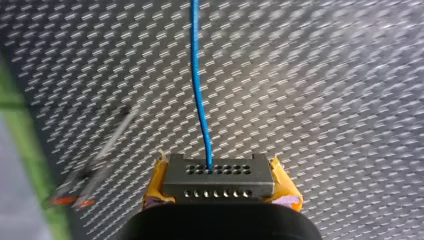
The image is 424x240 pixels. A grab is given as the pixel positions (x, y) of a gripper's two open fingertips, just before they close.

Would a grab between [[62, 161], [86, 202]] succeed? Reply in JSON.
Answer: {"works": true}

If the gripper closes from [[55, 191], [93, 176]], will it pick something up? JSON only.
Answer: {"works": false, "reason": "finger_hits_object"}

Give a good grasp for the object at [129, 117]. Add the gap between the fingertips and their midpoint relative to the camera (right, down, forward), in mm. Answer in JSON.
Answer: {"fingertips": [[57, 170], [93, 196]], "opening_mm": 42, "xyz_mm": [-135, 54, 296]}

